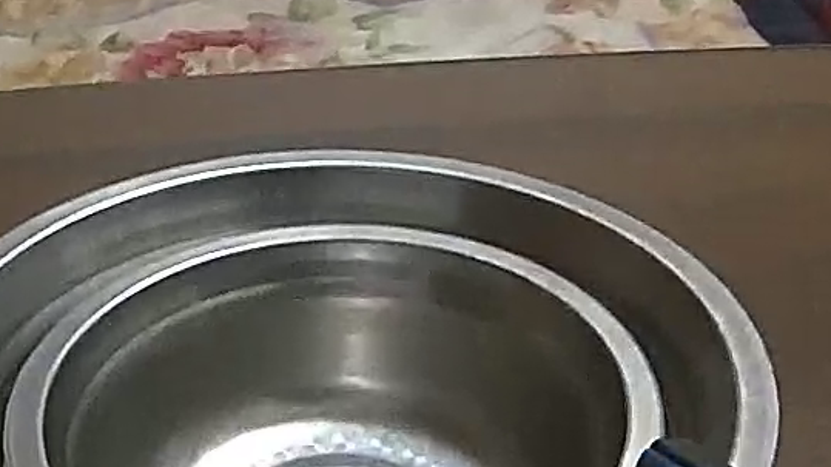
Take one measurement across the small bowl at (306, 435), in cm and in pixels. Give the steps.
Actual span ≈ 13.3 cm
Edges: (5, 438), (659, 438)
Span in pixels = 659 - 5 = 654 px
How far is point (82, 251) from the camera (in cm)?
28.1
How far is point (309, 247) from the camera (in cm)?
28.3
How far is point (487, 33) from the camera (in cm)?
145.0
